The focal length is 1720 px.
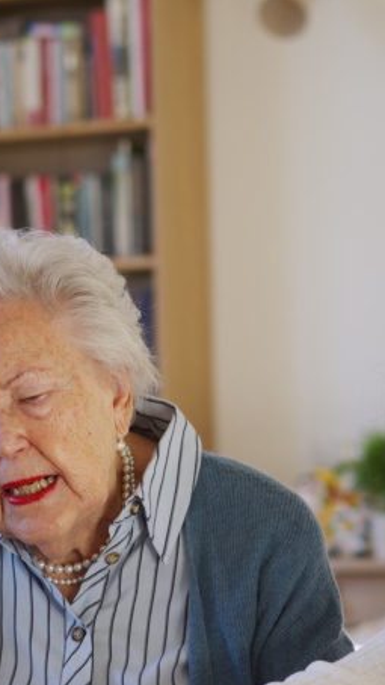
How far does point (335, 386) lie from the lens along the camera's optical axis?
4631mm

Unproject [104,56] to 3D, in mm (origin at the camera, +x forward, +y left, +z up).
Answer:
(4525, 227, 733)

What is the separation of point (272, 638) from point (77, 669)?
0.19 meters

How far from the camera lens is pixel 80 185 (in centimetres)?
457

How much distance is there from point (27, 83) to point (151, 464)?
9.77ft

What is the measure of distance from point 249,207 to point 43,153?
2.01 ft

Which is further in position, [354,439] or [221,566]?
[354,439]

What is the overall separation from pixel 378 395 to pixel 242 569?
9.59 feet

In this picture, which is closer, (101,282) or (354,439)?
(101,282)

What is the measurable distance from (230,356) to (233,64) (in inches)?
30.8

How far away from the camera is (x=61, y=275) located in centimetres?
175

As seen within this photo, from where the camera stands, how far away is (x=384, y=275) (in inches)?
180

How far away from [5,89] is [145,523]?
3.04 meters

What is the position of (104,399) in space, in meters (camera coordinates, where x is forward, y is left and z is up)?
(1.76, 0.09, -0.06)

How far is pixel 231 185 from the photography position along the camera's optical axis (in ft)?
15.5

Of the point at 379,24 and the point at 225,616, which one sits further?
the point at 379,24

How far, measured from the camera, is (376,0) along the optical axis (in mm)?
4580

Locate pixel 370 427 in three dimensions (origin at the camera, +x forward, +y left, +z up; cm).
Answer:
(460, -47, -23)

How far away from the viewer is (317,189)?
183 inches

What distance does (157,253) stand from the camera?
447cm

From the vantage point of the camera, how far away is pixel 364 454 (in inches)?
165
